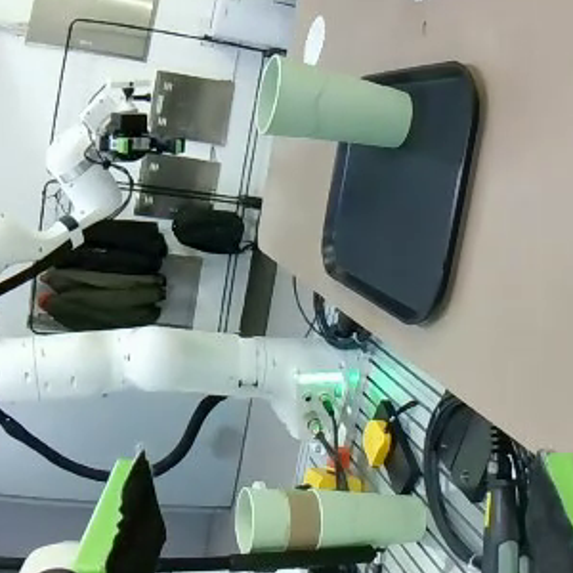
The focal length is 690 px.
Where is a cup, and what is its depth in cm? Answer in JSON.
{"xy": [308, 102], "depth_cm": 68.9}
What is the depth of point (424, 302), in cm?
67.5
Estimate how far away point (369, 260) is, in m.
0.814
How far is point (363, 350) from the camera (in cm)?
114.1
